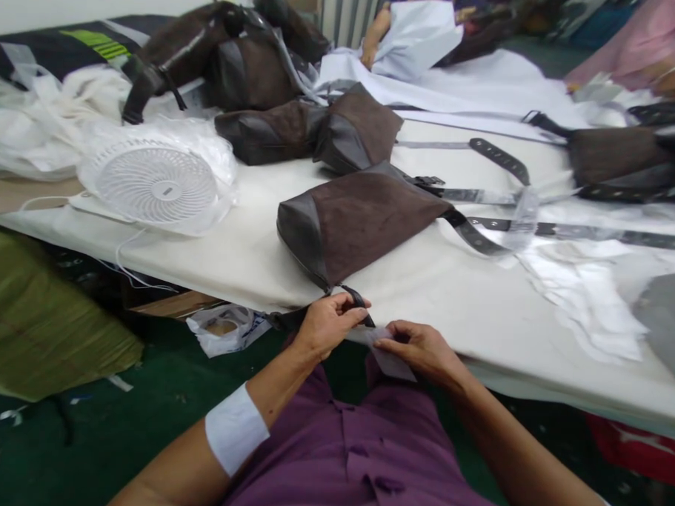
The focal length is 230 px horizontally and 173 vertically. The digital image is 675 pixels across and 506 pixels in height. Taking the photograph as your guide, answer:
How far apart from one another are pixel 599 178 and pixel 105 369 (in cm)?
185.4

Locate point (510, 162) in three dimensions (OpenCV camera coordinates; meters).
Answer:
(0.469, -0.331, 0.713)

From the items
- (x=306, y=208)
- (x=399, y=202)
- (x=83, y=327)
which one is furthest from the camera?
(x=83, y=327)

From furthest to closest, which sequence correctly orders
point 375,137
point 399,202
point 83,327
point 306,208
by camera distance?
point 83,327
point 375,137
point 399,202
point 306,208

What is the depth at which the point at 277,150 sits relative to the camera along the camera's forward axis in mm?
597

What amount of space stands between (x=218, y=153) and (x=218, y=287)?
37.4 cm

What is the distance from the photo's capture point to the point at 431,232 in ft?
1.718

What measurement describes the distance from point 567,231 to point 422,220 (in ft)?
1.164

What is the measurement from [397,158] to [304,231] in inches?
20.64

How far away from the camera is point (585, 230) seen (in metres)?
0.567

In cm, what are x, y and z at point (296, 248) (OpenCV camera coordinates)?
(-6.5, -1.0, 35.7)

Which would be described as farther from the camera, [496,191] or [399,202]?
[496,191]

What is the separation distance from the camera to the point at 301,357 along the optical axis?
0.859 ft

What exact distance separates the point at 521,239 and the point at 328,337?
0.486m

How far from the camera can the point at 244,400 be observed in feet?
0.751

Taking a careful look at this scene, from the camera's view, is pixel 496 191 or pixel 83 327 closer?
pixel 496 191

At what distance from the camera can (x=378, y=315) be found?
388mm

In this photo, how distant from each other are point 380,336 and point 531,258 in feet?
1.320

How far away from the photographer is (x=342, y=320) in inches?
11.58

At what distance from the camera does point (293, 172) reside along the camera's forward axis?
619mm

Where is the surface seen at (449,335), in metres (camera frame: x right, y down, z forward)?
(0.181, 0.180, 0.399)

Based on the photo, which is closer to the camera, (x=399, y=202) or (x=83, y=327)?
(x=399, y=202)

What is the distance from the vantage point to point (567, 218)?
0.609 meters
